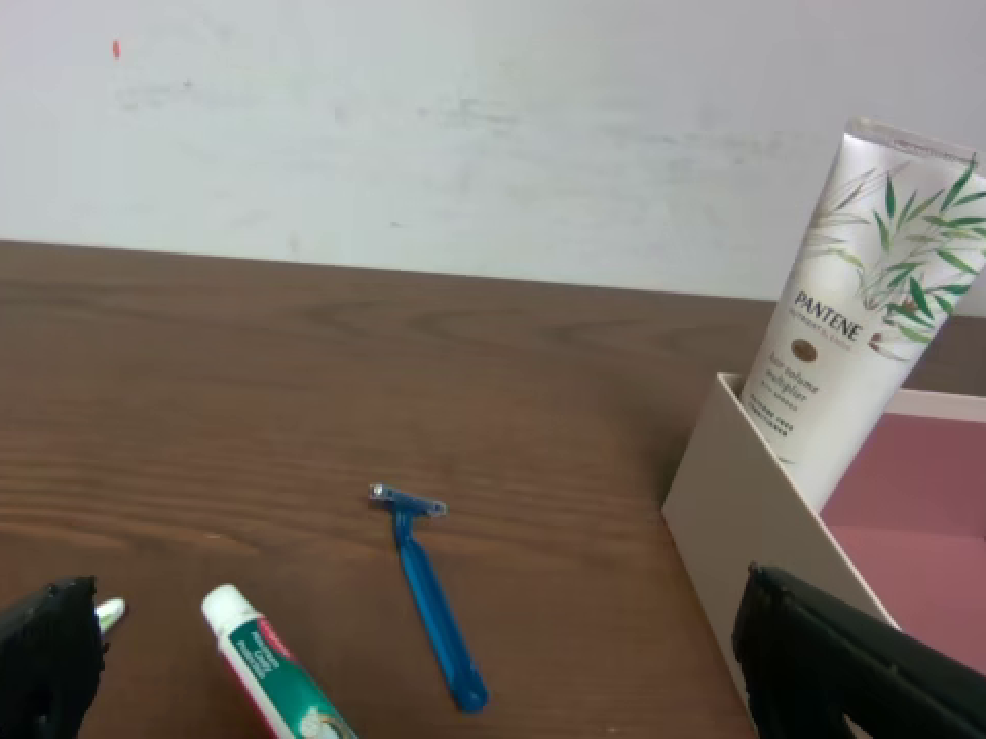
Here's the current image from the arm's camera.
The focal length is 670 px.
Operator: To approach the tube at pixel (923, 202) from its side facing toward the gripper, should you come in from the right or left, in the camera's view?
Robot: Left.
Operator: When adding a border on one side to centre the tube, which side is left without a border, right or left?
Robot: Left.
